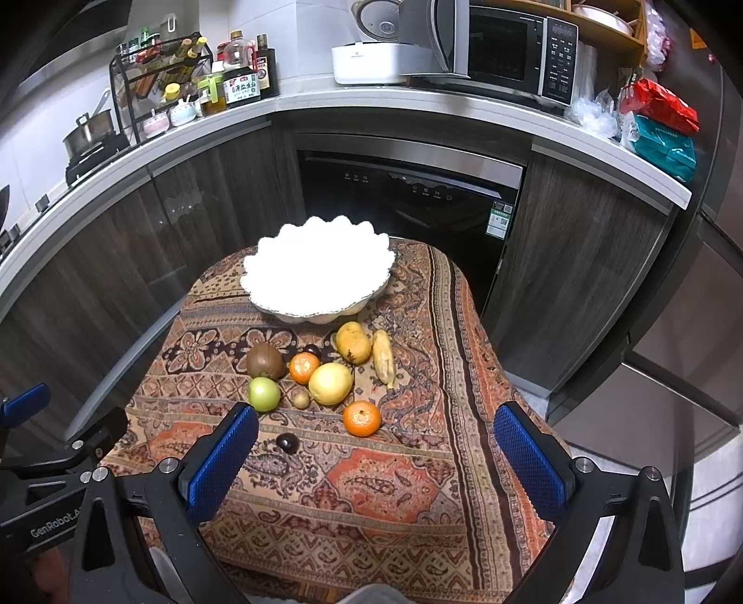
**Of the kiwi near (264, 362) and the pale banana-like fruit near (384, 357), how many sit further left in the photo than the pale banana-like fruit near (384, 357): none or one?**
one

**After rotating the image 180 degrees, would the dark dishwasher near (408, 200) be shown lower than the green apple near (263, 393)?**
yes

